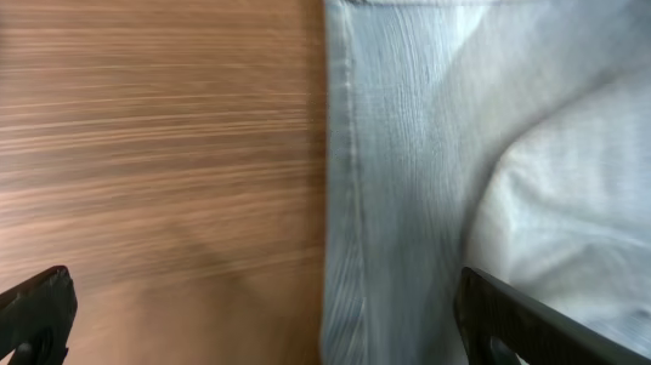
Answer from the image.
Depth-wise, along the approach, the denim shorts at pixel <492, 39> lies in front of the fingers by 17.2 centimeters.
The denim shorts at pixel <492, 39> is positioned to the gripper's right.
